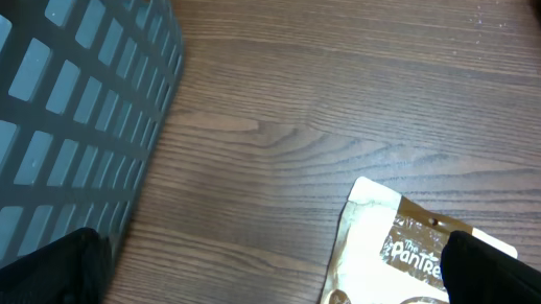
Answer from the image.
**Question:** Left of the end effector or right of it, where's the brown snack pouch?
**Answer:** right

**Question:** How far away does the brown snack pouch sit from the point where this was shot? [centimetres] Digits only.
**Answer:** 30.6

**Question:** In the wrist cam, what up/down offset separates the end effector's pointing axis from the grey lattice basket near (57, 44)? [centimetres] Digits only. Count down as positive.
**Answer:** -3.7

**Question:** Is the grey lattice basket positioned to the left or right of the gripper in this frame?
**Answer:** left

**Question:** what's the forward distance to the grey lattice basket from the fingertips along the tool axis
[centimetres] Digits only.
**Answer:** 9.4

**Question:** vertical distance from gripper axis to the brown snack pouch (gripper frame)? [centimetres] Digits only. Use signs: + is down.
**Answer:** +17.8

